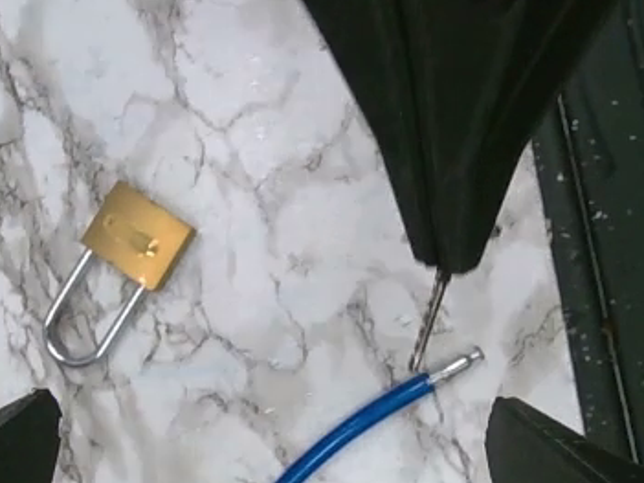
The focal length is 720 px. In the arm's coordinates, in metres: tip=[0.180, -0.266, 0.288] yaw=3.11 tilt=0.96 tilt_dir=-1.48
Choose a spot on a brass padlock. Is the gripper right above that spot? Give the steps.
Brass padlock: pixel (133, 234)
Where the gripper would land: (378, 392)
Offset right in the picture ≈ -0.142 m
Offset up in the picture ≈ 0.096 m
Picture right, in the arm's axes = (cos(yaw), sin(yaw)) = (cos(3.11), sin(3.11)) = (-1.000, 0.032)
Picture up, in the arm's axes = (-sin(yaw), cos(yaw)) = (-0.032, -1.000)
Move = offset right × picture right + offset up × picture up = -0.142 × (-1.000, 0.032) + 0.096 × (-0.032, -1.000) = (0.139, -0.101) m
Target = tip + move = (0.180, -0.266) + (0.139, -0.101) = (0.319, -0.367) m
Distance to move = √(0.139² + (-0.101)²) = 0.172 m
Lined up (within 0.02 m)? 0.172 ≥ 0.02, so no
